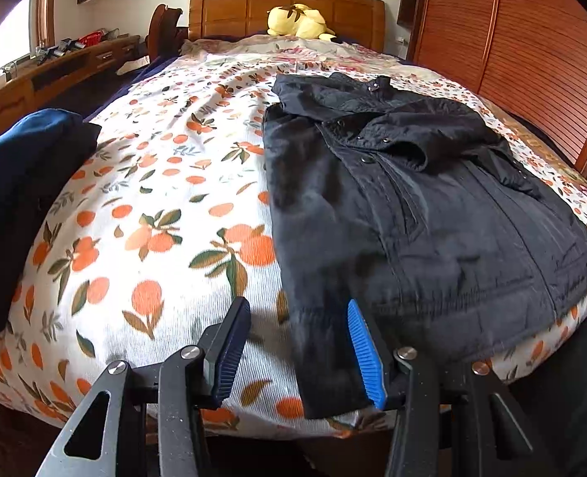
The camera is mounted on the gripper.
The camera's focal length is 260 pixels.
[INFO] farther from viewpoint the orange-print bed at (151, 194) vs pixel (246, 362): orange-print bed at (151, 194)
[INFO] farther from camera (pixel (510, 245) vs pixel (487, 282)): pixel (510, 245)
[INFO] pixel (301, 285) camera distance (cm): 12.2
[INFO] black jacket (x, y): (409, 220)
